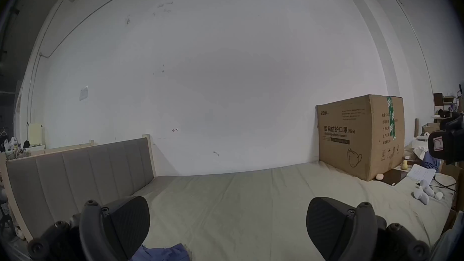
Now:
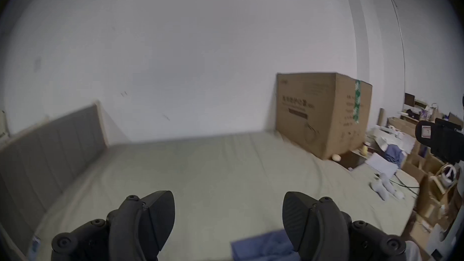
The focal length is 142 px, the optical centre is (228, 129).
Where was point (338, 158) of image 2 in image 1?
[381, 177]
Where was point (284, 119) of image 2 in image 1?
[327, 148]
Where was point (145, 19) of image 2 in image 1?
[191, 62]
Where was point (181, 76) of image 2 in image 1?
[229, 115]
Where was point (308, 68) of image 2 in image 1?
[342, 95]
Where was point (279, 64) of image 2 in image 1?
[316, 96]
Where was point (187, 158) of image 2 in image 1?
[238, 189]
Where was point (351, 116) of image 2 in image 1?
[388, 132]
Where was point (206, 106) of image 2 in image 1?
[253, 142]
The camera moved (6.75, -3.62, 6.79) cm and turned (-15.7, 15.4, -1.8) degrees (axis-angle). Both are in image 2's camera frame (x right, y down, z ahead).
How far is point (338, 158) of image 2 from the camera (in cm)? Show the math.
Match in image 1: (381, 177)
Lens distortion: too large to triangulate
Depth by eye ≈ 66.9 cm
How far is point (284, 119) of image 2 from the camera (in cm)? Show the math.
Match in image 1: (327, 148)
Lens distortion: too large to triangulate
Depth by eye ≈ 112.8 cm
